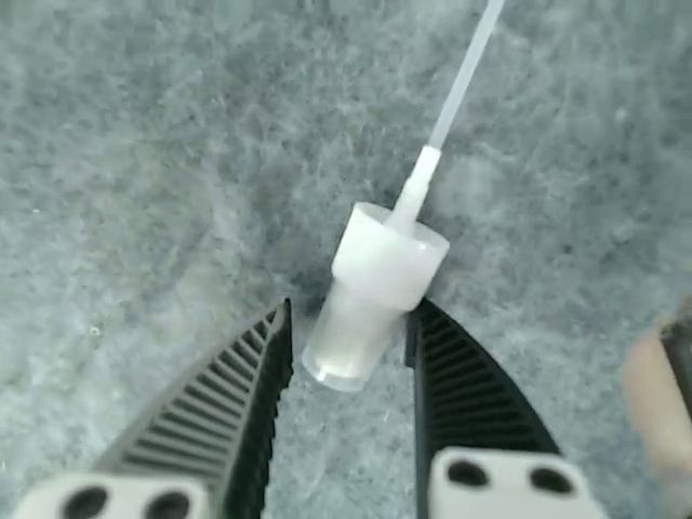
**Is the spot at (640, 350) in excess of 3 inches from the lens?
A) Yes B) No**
A)

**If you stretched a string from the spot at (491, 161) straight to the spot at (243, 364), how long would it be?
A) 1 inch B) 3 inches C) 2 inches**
B)

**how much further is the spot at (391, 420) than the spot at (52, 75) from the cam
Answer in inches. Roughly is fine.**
1 inch

